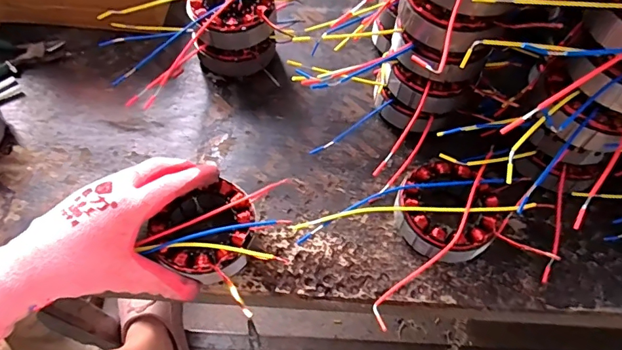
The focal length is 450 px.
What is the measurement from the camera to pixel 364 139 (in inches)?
17.95

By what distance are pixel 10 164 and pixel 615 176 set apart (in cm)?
57.4

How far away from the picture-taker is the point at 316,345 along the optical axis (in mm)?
733

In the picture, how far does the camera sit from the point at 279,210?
41.1cm

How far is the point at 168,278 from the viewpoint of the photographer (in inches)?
13.42

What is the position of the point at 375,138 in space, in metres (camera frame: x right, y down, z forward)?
(0.066, -0.037, 0.458)

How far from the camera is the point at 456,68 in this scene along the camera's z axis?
37.8 centimetres

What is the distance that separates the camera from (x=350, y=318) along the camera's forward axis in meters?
0.913

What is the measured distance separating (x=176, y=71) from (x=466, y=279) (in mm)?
364

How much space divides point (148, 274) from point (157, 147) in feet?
0.497

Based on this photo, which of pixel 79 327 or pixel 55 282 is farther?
pixel 79 327

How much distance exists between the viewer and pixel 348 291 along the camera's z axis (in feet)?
1.231

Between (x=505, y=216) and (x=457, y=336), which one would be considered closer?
(x=505, y=216)

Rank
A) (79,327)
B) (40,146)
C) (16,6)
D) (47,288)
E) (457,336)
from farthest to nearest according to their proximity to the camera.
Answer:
(457,336) > (79,327) > (16,6) > (40,146) > (47,288)

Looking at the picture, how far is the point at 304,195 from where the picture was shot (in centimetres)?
42.2

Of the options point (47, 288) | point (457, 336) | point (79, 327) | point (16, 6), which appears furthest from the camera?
point (457, 336)

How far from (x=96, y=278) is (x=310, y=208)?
18.6 cm

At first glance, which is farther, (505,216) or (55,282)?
(505,216)

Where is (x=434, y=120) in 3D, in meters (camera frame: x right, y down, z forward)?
(0.121, -0.053, 0.437)

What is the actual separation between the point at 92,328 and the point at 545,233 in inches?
22.53

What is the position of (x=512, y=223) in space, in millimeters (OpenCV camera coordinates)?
(185, 45, 412)

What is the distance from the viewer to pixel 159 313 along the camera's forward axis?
67.2cm

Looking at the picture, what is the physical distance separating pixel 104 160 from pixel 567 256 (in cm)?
43.8
